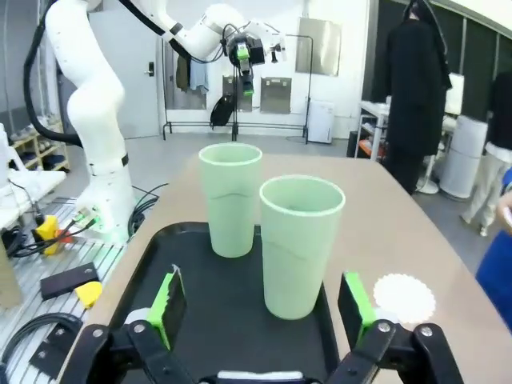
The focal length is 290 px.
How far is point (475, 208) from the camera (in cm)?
207.2
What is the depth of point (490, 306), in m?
0.324
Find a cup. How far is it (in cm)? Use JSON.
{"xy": [286, 218], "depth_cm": 25.5}
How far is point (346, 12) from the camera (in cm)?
333.5
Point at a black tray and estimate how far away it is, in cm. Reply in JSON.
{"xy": [230, 332], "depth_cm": 31.0}
